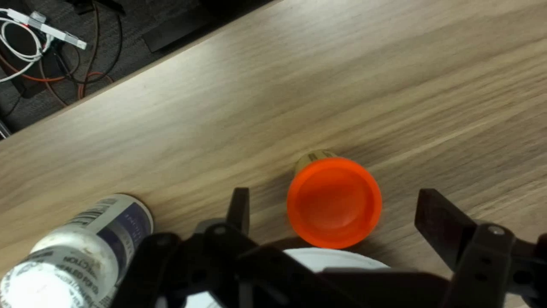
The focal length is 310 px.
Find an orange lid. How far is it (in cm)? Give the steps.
Pixel: (335, 197)
Endpoints: (286, 202), (381, 202)
Apparent size = 381 - 286 = 95 px
Real size ≈ 5.0 cm
Distance from the camera = focal length × real size / apparent size = 310 × 5.0 / 95 = 16.3 cm
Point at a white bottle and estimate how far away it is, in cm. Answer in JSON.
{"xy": [69, 273], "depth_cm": 14.7}
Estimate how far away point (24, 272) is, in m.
0.145
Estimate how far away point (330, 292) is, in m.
0.076
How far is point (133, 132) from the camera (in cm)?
21.4
